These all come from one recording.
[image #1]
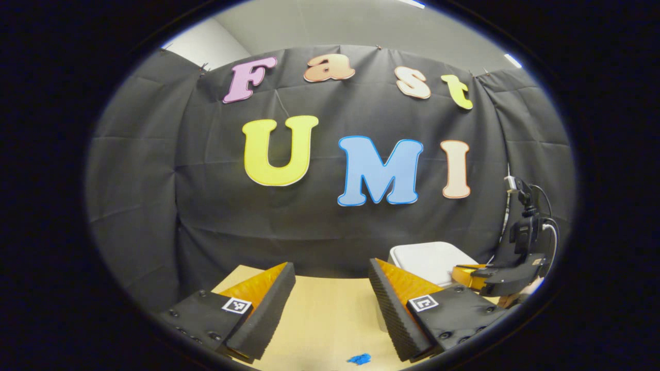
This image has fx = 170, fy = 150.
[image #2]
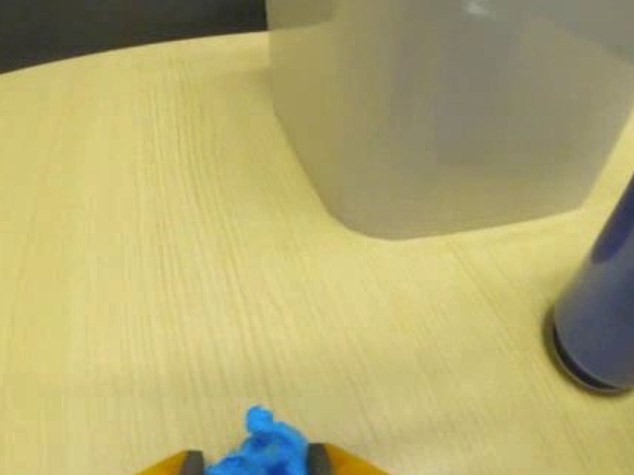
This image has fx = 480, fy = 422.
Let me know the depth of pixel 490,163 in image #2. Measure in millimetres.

222

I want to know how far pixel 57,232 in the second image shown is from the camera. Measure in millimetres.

237

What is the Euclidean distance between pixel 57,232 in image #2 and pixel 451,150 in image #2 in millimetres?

215

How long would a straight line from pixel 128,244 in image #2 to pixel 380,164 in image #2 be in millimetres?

138

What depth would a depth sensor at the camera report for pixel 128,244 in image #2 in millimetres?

235

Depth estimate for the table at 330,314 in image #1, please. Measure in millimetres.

438

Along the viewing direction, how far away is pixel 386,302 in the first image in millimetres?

76

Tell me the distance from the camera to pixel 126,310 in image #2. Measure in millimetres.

203

